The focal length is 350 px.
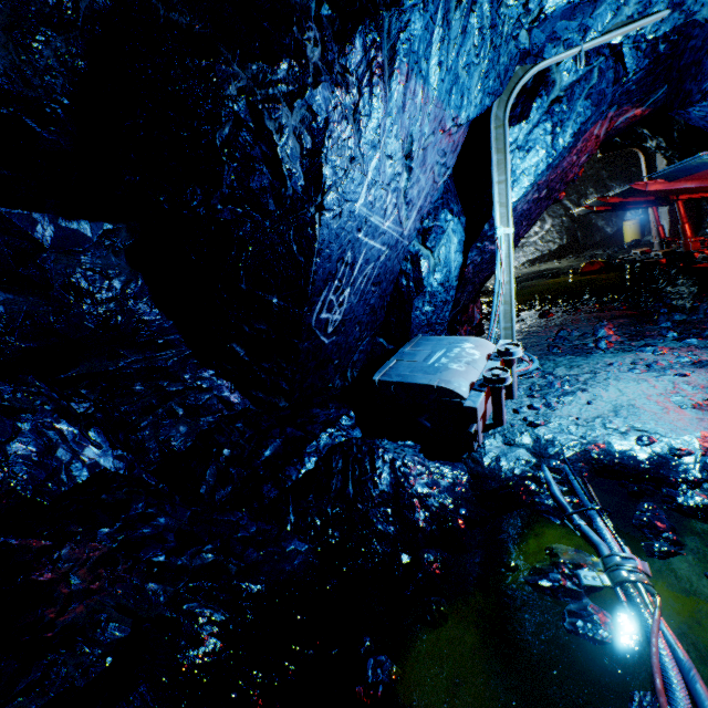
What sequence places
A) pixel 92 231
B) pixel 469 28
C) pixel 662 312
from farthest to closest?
pixel 662 312
pixel 469 28
pixel 92 231

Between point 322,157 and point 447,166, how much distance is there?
225 centimetres

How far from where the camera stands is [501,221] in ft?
14.9

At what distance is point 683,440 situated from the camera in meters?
2.91

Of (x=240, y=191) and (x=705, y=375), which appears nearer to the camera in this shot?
(x=240, y=191)

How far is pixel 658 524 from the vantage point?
7.42 ft

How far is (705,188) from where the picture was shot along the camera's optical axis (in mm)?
7566

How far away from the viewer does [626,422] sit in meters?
3.30

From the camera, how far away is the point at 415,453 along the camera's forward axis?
3307mm

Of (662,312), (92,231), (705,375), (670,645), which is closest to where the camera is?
(670,645)

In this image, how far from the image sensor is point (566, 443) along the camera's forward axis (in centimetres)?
324

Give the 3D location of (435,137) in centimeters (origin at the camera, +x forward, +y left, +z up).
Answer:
(368, -85, 225)

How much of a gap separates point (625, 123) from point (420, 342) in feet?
14.3

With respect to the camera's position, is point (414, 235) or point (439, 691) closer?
point (439, 691)

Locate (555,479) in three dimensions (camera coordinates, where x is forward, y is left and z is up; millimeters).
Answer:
(2912, -1661, -1033)

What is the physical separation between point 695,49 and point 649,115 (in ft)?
5.23

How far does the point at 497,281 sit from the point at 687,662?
3953mm

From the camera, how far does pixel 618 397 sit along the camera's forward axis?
12.3 feet

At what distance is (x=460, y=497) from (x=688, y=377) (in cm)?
304

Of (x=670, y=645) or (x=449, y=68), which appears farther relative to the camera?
(x=449, y=68)

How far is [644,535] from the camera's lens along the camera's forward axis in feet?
7.43

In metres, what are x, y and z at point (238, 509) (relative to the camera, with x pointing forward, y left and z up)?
(2.79, 0.91, -1.22)

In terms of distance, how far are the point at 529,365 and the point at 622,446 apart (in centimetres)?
183
